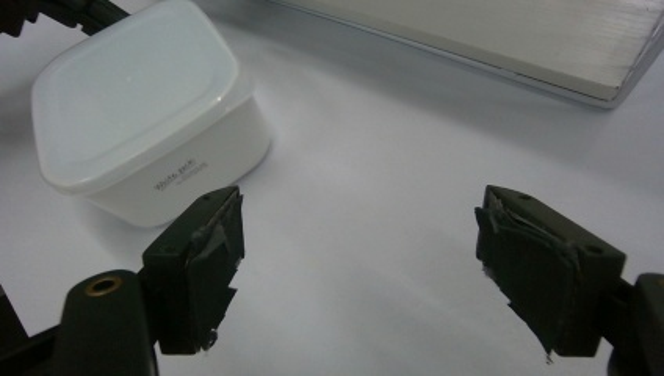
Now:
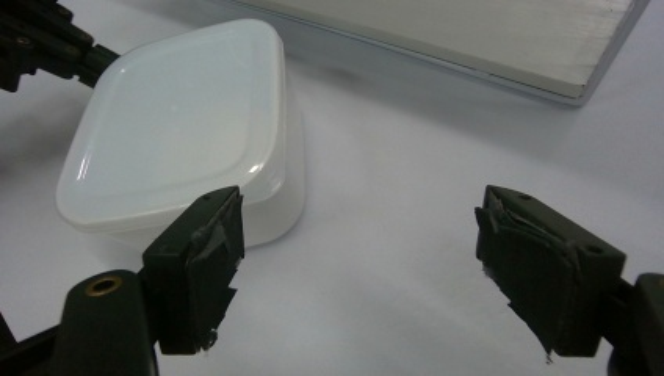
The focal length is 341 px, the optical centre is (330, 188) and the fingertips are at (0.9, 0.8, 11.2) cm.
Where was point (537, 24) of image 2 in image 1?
[568, 22]
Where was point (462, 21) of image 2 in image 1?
[488, 17]
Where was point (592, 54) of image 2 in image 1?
[627, 54]
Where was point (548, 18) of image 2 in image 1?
[580, 16]
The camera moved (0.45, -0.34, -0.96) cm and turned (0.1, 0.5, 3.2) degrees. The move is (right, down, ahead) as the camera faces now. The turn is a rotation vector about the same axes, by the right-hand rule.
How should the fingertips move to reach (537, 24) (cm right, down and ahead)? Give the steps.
Same point in image 1: (568, 22)
Lens distortion: small
With the camera's turn undone = (568, 22) rotated by (-0.1, -0.5, -3.2) degrees = (554, 11)
Parallax in x = 554 - 537 = 17 px
Pixels from centre = 554 - 330 = 224 px
Depth = (focal length * move right - pixels from centre * move ahead) / parallax = (341 * 0.45 - 224 * (-0.96)) / 17 = (153.45 - (-215.04)) / 17 = 368.49 / 17 = 21.7 cm
Right of the camera: about 13.4 cm
Down from the camera: about -10.6 cm
Offset = (right, down, depth) - fingertips = (13.4, -10.6, 21.7) - (0.9, 0.8, 11.2) = (12.5, -11.4, 10.5) cm
If I closed now, would that point be between the fingertips? no
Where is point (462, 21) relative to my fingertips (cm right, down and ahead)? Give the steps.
Same point in image 1: (488, 17)
Lens distortion: small
With the camera's turn undone = (488, 17) rotated by (-0.1, -0.5, -3.2) degrees = (475, 10)
Parallax in x = 475 - 462 = 13 px
Pixels from centre = 475 - 330 = 145 px
Depth = (focal length * move right - pixels from centre * move ahead) / parallax = (341 * 0.45 - 145 * (-0.96)) / 13 = (153.45 - (-139.2)) / 13 = 292.65 / 13 = 22.5 cm
Right of the camera: about 8.8 cm
Down from the camera: about -11.2 cm
Offset = (right, down, depth) - fingertips = (8.8, -11.2, 22.5) - (0.9, 0.8, 11.2) = (7.9, -12.0, 11.3) cm
If I closed now, would that point be between the fingertips? no
